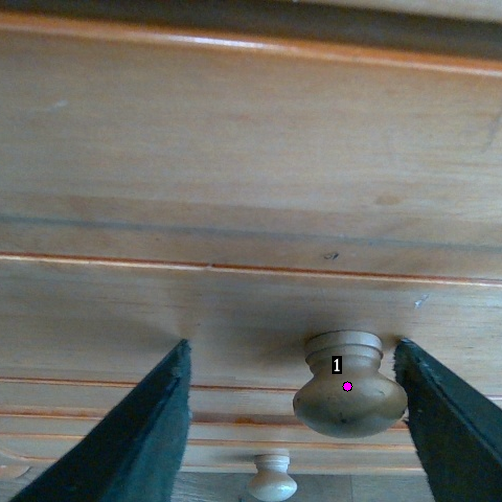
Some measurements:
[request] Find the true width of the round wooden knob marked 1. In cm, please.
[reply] Approx. 2.1 cm.
